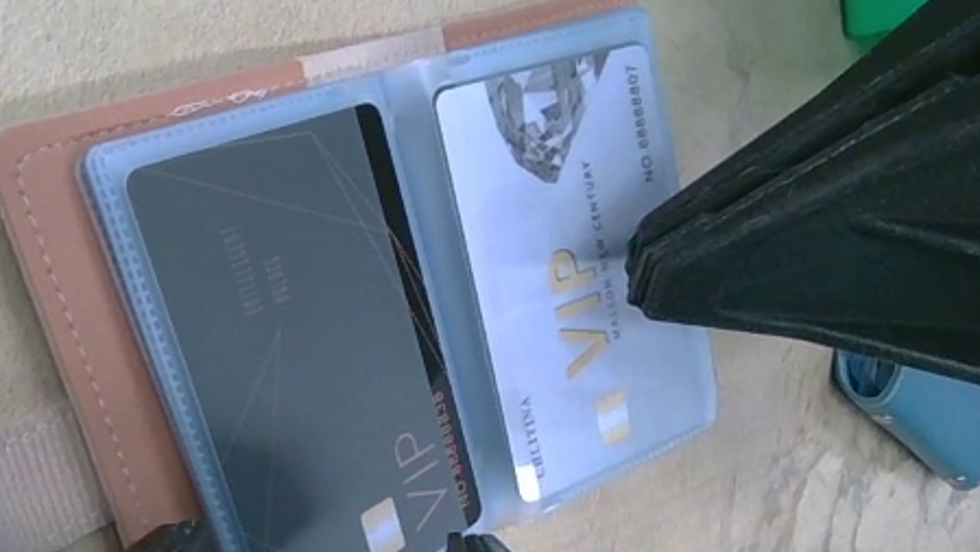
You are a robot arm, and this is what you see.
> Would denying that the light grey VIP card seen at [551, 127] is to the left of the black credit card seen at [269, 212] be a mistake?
no
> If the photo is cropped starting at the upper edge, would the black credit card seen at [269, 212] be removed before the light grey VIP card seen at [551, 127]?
no
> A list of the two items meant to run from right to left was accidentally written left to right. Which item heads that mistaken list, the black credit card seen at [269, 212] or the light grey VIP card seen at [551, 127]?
the black credit card
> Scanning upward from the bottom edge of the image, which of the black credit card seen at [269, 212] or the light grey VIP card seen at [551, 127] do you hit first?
the black credit card
